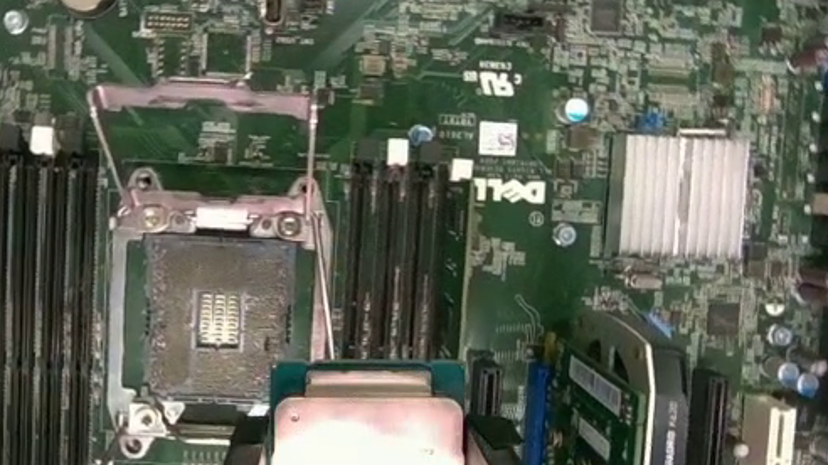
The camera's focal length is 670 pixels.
Suppose the finned heatsink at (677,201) gets nudged to the left in the picture; would it end up more centred? -> yes
Which side of the finned heatsink do I nudge, left or right, so it ends up closer to the middle of the image? -> right
